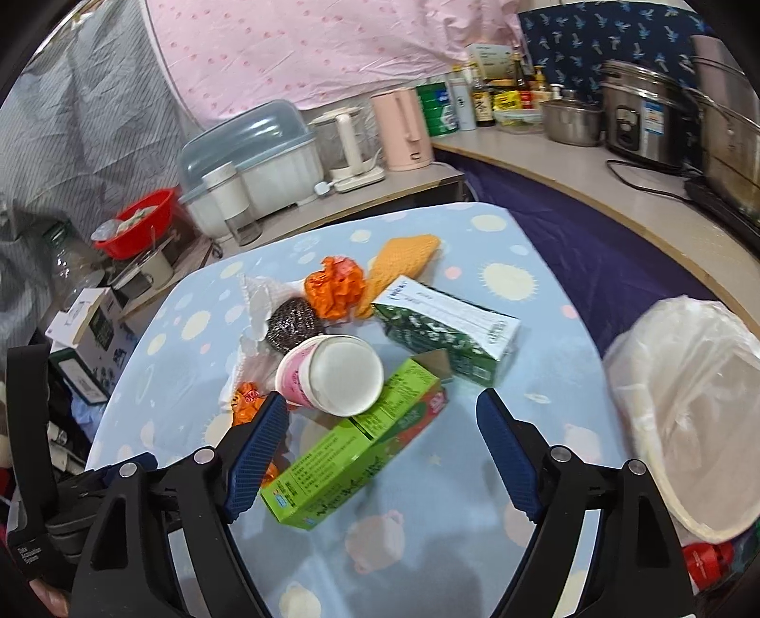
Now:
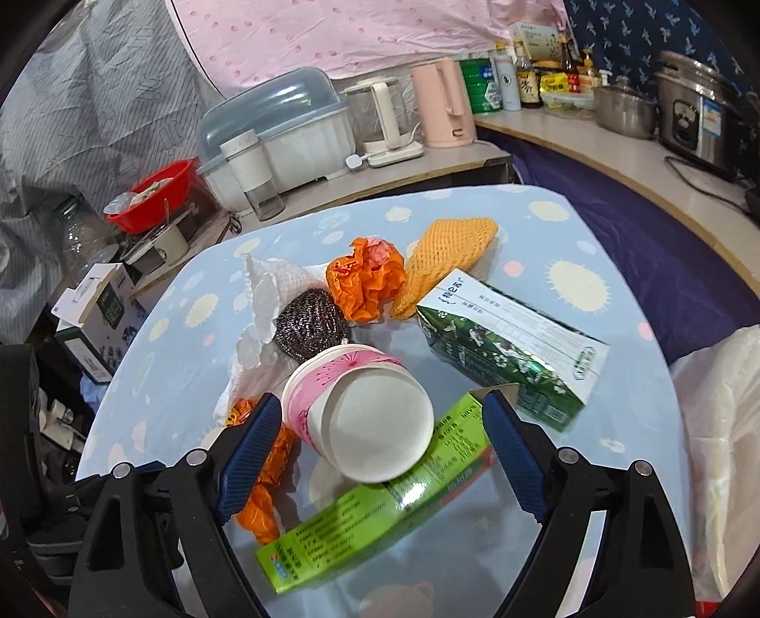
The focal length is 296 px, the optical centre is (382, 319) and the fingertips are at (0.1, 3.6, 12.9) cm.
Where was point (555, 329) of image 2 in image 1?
[474, 310]
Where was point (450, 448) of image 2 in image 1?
[397, 395]
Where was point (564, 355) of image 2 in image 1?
[480, 327]
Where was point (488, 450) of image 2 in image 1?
[427, 396]
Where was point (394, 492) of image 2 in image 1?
[361, 428]
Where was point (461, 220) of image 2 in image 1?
[410, 238]
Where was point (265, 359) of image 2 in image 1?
[261, 351]
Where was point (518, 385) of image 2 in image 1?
[446, 351]
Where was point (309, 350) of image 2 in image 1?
[294, 343]
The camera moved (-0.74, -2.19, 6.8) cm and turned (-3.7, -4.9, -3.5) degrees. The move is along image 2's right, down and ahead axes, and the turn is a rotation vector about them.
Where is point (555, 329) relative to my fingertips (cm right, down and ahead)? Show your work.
In image 1: (474, 310)
Lens distortion: too large to triangulate
Depth ~ 15.0 cm
Right of the camera ~ 10.1 cm
Down from the camera ~ 0.6 cm
From the fingertips = (right, down, depth) - fingertips = (10.1, 0.6, 15.0) - (0.1, 3.6, 12.9) = (10.0, -3.0, 2.1) cm
Between the fingers? no
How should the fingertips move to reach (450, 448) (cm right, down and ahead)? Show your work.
In image 1: (397, 395)
Lens distortion: too large to triangulate
Depth ~ 12.8 cm
Right of the camera ~ 3.2 cm
Down from the camera ~ 6.1 cm
From the fingertips = (right, down, depth) - fingertips = (3.2, 6.1, 12.8) - (0.1, 3.6, 12.9) = (3.1, 2.5, -0.1) cm
Between the fingers? no
